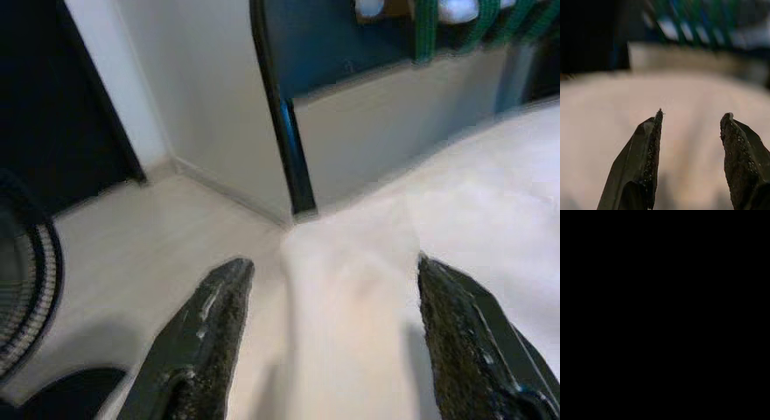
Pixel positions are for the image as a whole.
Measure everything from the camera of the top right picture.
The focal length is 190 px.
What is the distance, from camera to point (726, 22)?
0.348m

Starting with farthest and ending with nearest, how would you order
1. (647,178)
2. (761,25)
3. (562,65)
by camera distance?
(562,65), (761,25), (647,178)

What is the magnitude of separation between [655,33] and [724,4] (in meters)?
0.159

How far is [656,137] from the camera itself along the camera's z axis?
88 mm

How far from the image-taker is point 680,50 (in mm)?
410

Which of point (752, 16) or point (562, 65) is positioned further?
point (562, 65)

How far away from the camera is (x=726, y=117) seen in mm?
104

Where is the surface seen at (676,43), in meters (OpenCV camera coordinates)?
(0.024, -0.133, 0.395)

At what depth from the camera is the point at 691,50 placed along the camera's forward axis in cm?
39.9

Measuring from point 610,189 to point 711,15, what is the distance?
0.372 m

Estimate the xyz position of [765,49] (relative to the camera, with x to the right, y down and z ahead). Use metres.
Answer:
(0.196, -0.109, 0.347)

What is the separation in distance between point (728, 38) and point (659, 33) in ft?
0.491

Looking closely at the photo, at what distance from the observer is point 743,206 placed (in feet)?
0.247

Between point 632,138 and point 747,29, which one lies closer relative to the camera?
point 632,138

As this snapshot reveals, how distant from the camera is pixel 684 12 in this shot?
0.371 meters

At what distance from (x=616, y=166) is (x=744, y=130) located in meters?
0.059

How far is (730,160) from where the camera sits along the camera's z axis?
0.090 m
